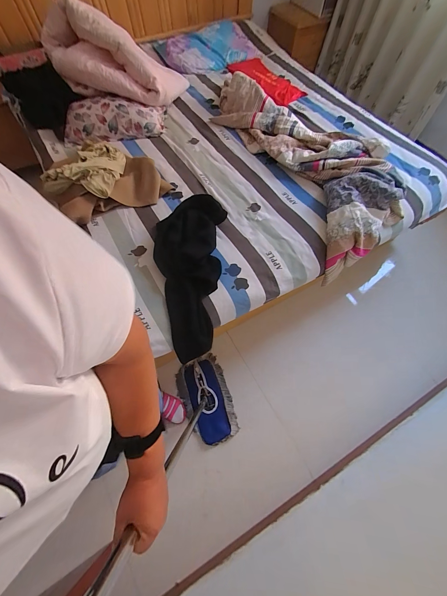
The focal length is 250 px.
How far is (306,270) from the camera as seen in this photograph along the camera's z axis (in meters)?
1.04

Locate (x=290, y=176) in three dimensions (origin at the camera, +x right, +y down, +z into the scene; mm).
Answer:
(339, -612, 1260)

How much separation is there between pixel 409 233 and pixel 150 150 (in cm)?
199.3

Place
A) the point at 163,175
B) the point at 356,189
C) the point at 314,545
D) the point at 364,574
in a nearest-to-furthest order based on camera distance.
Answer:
the point at 364,574
the point at 314,545
the point at 356,189
the point at 163,175

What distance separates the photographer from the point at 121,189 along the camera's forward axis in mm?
1151

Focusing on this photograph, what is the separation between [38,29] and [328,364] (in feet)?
8.36

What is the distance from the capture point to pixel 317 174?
1.20 m

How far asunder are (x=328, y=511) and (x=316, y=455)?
26.4 cm

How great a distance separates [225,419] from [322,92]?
207.6cm

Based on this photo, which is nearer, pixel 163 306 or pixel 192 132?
pixel 163 306

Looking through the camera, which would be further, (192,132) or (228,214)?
(192,132)

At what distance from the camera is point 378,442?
3.600ft

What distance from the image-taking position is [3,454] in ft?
0.54

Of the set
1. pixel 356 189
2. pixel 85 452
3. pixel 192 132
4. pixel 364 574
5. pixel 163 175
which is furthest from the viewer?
pixel 192 132

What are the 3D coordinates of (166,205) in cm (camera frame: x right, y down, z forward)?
(-25.7, -41.6, 113.0)

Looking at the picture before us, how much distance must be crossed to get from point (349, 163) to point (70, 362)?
1333 mm

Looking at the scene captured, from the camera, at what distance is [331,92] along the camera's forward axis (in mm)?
1647

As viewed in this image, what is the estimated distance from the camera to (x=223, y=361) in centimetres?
135.1

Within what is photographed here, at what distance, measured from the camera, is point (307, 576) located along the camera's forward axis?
0.69m

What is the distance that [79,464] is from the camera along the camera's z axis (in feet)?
0.73

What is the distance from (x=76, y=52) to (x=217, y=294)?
59.10 inches

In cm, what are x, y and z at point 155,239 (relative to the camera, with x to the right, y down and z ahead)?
(-27.7, -23.8, 102.0)

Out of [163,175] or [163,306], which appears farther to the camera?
[163,175]
